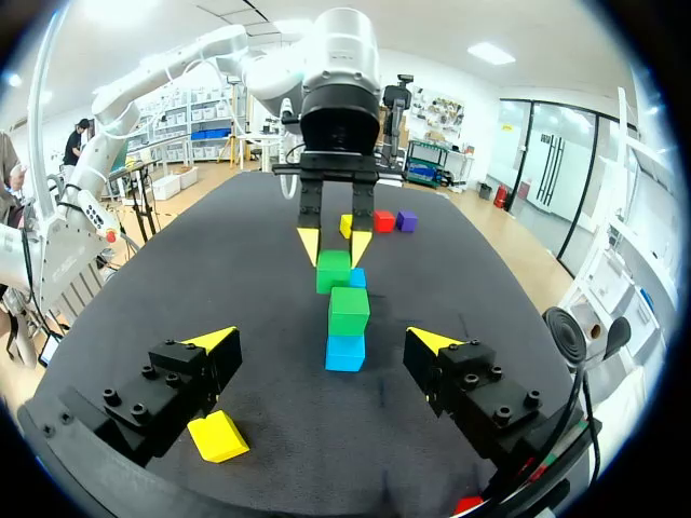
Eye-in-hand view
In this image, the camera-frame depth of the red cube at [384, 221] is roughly 0.40 metres.
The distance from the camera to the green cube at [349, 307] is 0.17 metres.
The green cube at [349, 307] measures 0.03 metres across.
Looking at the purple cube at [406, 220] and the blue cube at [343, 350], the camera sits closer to the blue cube.
